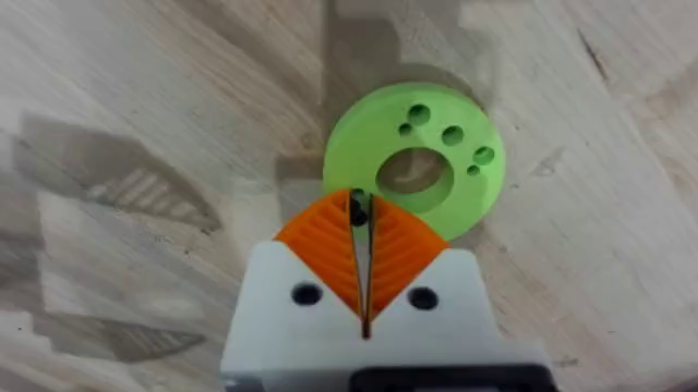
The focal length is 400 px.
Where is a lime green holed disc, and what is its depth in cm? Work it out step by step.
Pixel: (412, 114)
Edges: (340, 121), (501, 184)
Span in the image = sqrt((501 - 340)^2 + (184 - 121)^2) = 173 px
Actual span: about 8.9 cm
Depth = focal length * actual span / span in the image = 400 * 8.9 / 173 = 20.6 cm
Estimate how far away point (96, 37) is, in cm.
17.4
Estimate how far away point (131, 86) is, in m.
0.18
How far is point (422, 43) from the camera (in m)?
0.18
